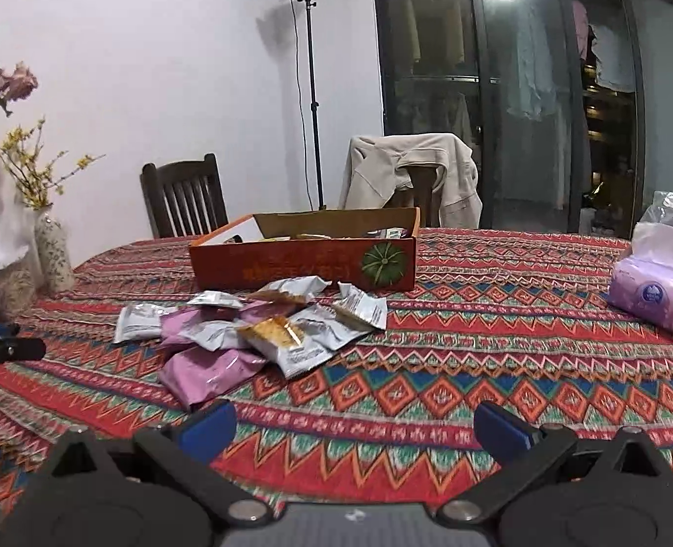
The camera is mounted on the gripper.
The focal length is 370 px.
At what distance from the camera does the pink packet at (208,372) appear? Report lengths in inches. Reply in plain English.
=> The z-distance from the camera to the pink packet at (208,372) is 11.5 inches.
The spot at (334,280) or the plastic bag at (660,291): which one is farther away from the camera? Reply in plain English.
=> Comparing the spot at (334,280) with the plastic bag at (660,291), the object at greater depth is the spot at (334,280).
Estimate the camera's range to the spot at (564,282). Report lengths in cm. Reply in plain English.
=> The spot at (564,282) sits 45.7 centimetres from the camera.
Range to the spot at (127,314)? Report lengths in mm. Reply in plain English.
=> The camera sees the spot at (127,314) at a depth of 406 millimetres.
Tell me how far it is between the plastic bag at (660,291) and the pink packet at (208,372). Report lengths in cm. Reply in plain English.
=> Measured in 3D, the distance from the plastic bag at (660,291) to the pink packet at (208,372) is 49.2 centimetres.
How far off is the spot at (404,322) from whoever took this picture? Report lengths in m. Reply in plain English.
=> The camera sees the spot at (404,322) at a depth of 0.386 metres.
